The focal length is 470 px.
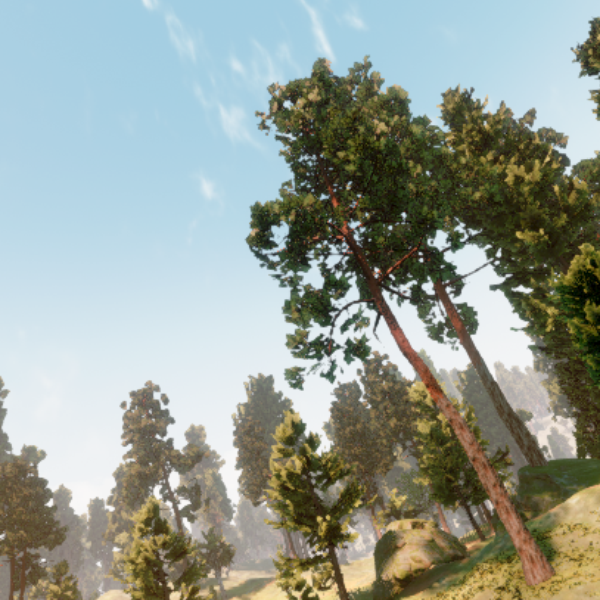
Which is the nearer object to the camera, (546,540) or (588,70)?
(546,540)

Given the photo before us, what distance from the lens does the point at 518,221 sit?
1964 inches

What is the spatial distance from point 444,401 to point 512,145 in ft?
130

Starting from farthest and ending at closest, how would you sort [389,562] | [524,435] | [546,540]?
[524,435], [389,562], [546,540]

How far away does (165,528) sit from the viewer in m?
42.6

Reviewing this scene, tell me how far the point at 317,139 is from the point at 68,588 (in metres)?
62.2

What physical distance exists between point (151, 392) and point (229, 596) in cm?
3494

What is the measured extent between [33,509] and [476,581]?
60.3 m

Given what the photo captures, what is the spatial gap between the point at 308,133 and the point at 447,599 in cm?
4235

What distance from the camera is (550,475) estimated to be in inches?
1548

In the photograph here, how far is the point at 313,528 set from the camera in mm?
37303

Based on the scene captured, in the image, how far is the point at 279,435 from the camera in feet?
136

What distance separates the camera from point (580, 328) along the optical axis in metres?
11.0

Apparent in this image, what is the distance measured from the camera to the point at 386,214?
42679 millimetres

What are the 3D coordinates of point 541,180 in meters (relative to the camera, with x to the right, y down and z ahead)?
(26.27, -12.88, 49.47)

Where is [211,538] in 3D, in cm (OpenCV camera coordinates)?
(-1275, 3528, 6967)

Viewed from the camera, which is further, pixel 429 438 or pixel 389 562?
pixel 429 438

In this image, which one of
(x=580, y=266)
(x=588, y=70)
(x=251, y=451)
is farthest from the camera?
(x=251, y=451)

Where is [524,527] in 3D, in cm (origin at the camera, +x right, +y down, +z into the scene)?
(1377, 1389, 2739)

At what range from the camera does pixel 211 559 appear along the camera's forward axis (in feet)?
224

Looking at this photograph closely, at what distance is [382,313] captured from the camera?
36231 millimetres

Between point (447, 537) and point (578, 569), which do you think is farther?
point (447, 537)

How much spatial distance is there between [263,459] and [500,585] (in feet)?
166
